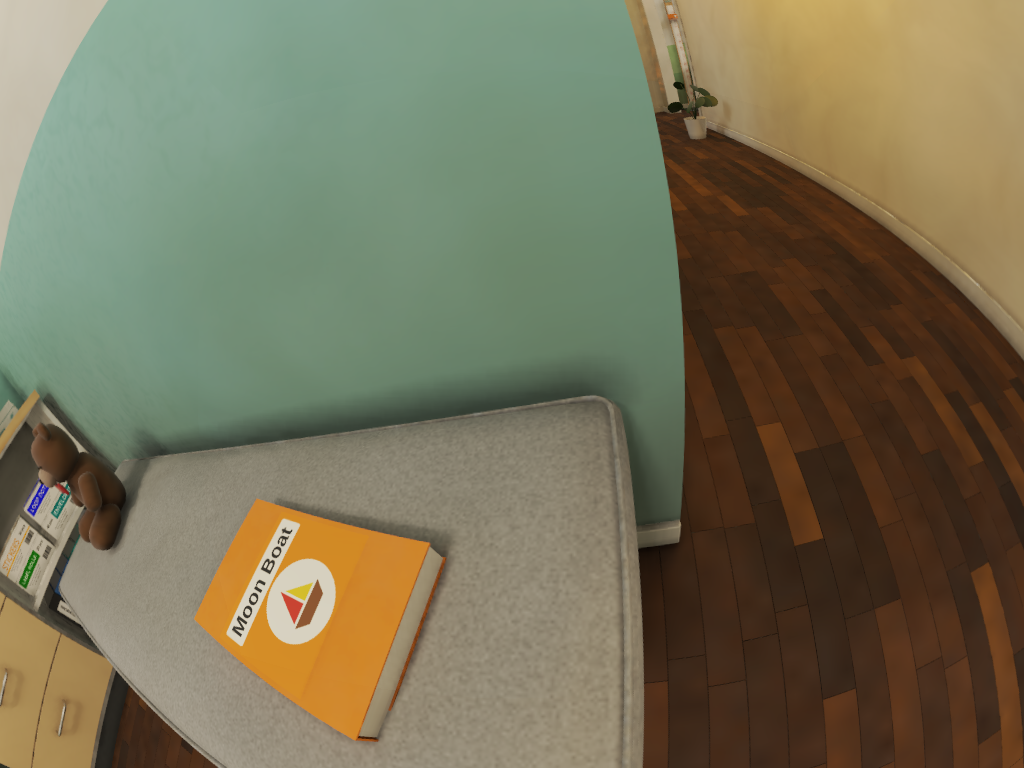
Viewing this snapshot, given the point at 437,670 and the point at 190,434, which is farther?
the point at 190,434

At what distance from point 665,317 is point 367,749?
1.369 feet

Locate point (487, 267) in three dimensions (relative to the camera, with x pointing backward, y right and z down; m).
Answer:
(-0.325, -0.021, -0.097)

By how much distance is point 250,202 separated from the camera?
0.286 meters

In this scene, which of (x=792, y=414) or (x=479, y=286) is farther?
(x=792, y=414)

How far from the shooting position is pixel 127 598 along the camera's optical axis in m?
0.318

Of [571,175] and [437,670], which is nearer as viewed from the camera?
[437,670]

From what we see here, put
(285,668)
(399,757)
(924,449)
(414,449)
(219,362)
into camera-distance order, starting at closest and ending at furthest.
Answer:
(399,757) → (285,668) → (414,449) → (219,362) → (924,449)

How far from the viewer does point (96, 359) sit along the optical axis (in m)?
0.467

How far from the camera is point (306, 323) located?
1.250 feet

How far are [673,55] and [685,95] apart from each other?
555 millimetres

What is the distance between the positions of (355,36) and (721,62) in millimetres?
3238

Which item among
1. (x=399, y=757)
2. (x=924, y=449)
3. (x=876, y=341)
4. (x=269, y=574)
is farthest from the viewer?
(x=876, y=341)

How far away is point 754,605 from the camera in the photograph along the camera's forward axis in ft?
1.633

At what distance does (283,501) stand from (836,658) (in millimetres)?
809

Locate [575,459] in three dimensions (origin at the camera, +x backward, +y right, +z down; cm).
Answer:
(-32.0, 5.2, 6.2)

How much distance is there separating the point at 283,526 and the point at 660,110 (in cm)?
552.4

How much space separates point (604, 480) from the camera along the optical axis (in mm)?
299

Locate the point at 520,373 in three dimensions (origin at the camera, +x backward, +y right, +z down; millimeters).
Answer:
(-404, 9, -11)

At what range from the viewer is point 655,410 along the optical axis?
0.424 metres

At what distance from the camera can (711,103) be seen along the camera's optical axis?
2.215 m

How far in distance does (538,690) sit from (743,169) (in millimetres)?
2551

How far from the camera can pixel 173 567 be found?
0.349 m
